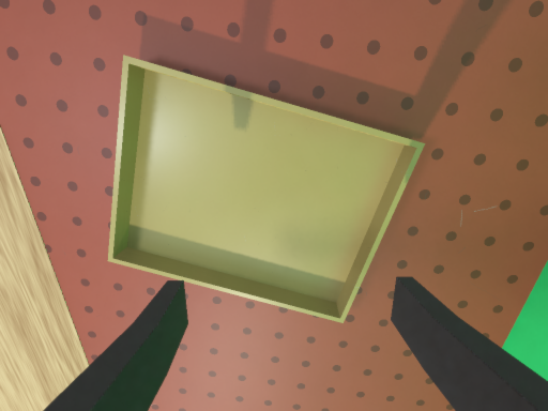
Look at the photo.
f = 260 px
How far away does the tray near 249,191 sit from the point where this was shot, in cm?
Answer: 17.7 cm
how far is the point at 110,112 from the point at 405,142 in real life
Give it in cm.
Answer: 18.2 cm
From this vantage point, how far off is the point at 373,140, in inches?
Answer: 6.4 in
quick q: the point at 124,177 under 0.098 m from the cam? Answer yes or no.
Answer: No
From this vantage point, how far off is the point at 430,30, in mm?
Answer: 146 mm
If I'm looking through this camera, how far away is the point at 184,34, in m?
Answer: 0.153 m
